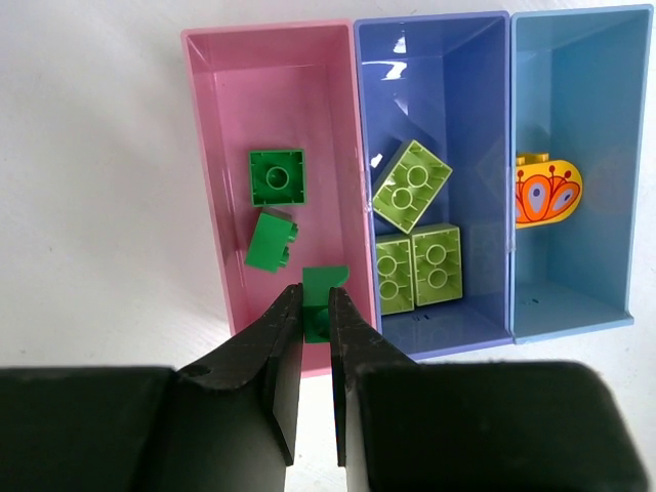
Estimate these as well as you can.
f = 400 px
So that the arms' paths don't cross, which object should the right-hand arm in the image handle, the small dark green lego at (277, 169) or the green brick at (436, 243)?
a. the small dark green lego
b. the green brick
b.
To move the view from the small dark green lego at (277, 169) over to the green brick at (436, 243), should the frame pan right or left?
a. right
b. left
a.
